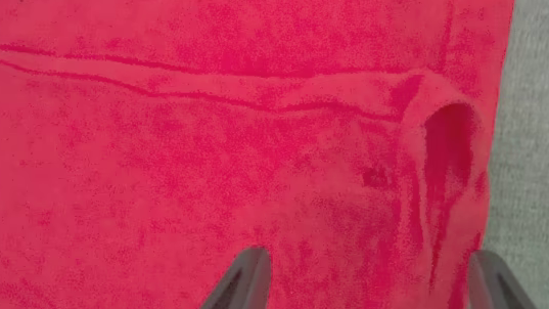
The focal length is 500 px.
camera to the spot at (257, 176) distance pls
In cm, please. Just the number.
14.9

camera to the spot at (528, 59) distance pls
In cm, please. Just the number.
13.3

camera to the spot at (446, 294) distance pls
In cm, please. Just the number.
12.7

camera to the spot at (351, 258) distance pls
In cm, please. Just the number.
13.6

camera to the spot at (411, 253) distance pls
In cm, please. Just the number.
12.7

